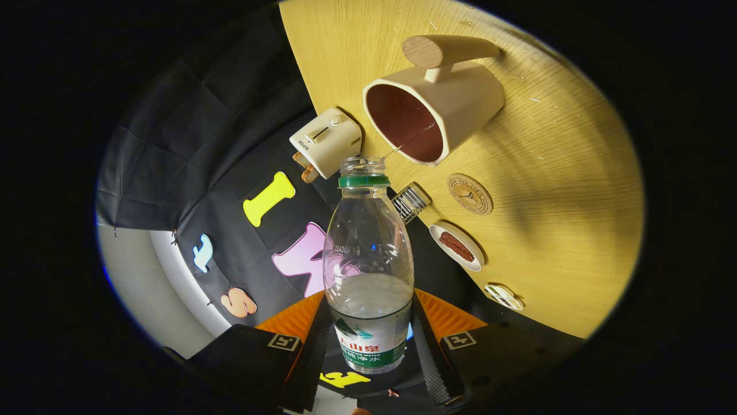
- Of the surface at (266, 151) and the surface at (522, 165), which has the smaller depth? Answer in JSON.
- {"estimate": "surface at (522, 165)"}
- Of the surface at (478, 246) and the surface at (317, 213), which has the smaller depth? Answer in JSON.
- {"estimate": "surface at (478, 246)"}
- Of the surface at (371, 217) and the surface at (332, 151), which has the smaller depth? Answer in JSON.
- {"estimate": "surface at (371, 217)"}
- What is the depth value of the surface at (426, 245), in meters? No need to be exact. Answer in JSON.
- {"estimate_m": 0.72}
